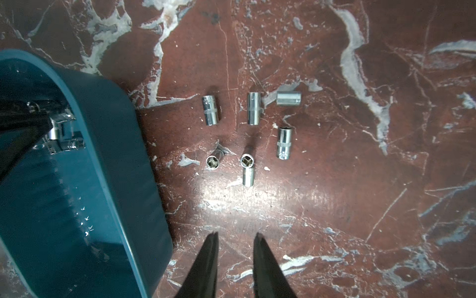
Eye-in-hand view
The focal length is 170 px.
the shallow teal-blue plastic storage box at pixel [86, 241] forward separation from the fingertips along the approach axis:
9.2 cm.
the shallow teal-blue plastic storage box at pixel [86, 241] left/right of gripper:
Left.
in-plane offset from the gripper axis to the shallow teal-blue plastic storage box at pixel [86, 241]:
21.1 cm left; 13.1 cm down.
